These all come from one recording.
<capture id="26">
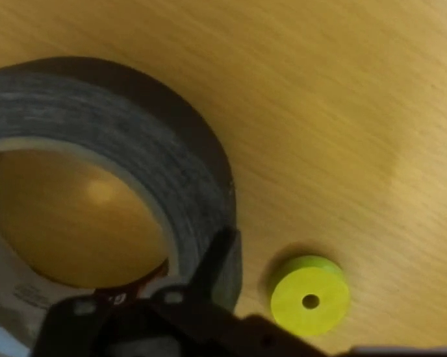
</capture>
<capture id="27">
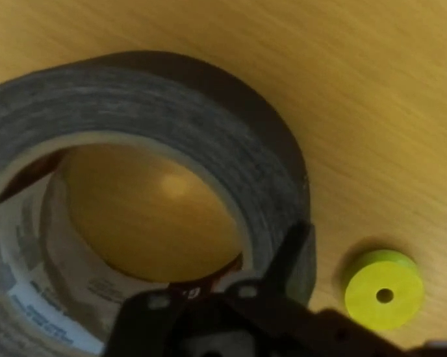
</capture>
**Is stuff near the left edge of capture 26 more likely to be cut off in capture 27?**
no

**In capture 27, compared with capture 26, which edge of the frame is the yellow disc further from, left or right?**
left

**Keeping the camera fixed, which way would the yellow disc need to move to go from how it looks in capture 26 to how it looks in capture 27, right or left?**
right

